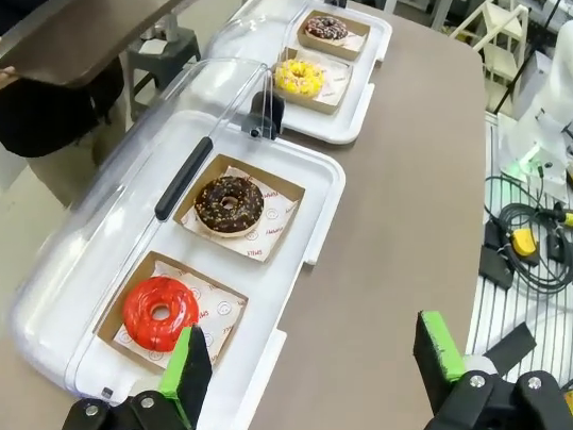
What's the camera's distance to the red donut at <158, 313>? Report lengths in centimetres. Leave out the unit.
44
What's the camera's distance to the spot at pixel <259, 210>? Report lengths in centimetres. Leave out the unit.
52
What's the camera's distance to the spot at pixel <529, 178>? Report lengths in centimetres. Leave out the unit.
84
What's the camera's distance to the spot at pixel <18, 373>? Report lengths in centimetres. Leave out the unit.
39
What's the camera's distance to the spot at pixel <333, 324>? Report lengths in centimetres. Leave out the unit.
48
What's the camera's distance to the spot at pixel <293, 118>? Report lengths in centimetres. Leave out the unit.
64
